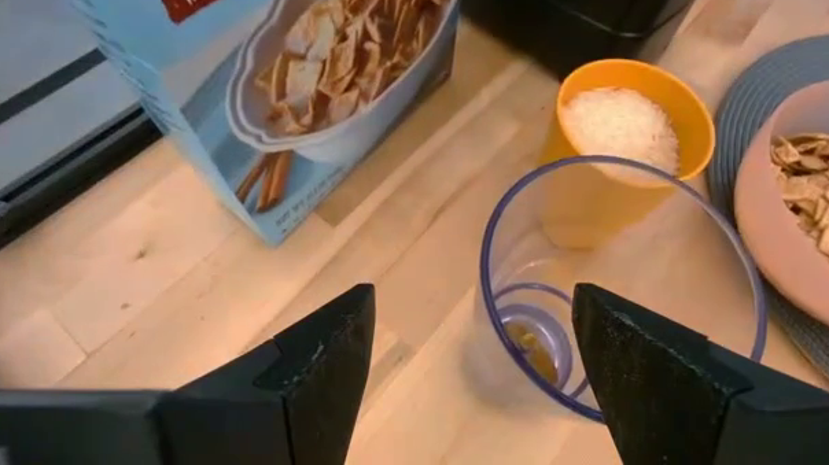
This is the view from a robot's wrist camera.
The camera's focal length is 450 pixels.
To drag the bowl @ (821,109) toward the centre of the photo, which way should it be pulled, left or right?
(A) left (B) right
A

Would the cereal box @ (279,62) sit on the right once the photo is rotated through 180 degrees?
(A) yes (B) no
A

